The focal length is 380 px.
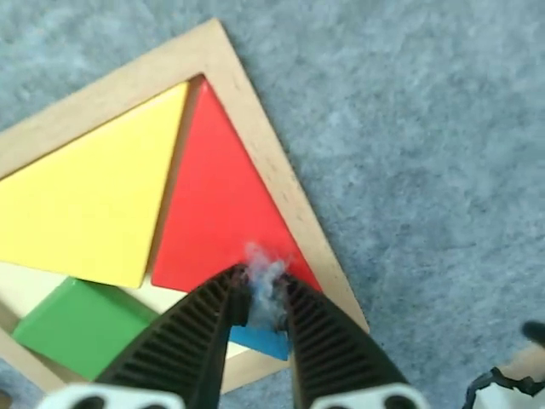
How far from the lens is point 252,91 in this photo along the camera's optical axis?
0.103 m

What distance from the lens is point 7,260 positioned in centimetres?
11.7

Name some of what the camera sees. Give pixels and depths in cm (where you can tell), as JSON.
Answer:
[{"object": "yellow triangle", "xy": [94, 196], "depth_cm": 11.1}, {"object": "red triangle", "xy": [217, 214], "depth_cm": 11.9}, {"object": "small blue triangle", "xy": [260, 343]}]

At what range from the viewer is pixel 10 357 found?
0.137 metres

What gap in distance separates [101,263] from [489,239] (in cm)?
13.5

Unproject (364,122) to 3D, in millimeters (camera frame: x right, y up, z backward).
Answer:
(25, 25, -118)

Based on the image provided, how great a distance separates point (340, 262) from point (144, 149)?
0.078 meters

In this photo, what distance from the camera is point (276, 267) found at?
0.122 meters

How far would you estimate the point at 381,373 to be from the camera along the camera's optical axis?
0.084 metres

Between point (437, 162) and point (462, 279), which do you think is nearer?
point (437, 162)

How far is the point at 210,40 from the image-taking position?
9.6 cm

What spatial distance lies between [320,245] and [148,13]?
84 mm

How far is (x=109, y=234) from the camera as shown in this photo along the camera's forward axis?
4.58 inches

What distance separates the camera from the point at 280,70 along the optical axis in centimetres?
10.9

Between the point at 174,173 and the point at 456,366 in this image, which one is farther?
the point at 456,366

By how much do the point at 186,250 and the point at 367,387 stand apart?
6.9 cm

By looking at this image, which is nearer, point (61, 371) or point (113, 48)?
point (113, 48)

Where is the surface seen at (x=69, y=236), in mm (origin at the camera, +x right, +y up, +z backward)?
(-64, -9, -115)
